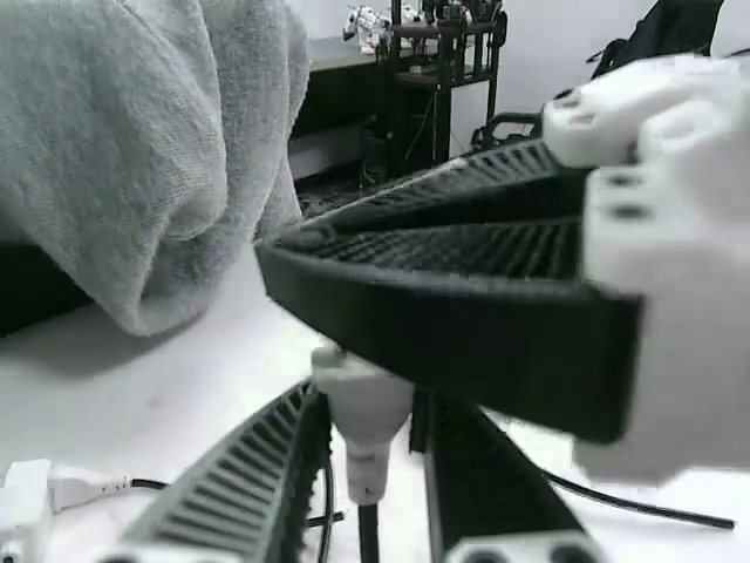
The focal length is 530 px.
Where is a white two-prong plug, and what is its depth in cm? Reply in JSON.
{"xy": [361, 409], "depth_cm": 11.7}
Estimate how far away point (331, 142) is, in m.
2.322
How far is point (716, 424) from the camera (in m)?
0.062
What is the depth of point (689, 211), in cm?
6.1
